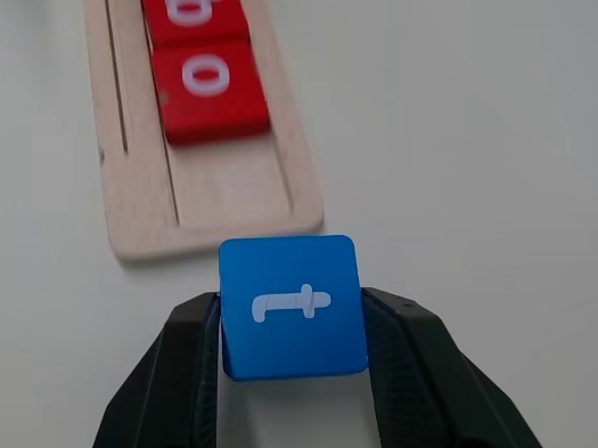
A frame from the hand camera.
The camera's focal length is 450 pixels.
- I'd like to know the width of the blue tile at (289, 288).
- 0.030 metres
- How far is the blue tile at (289, 288) from me, looking through this camera?
- 0.096 metres
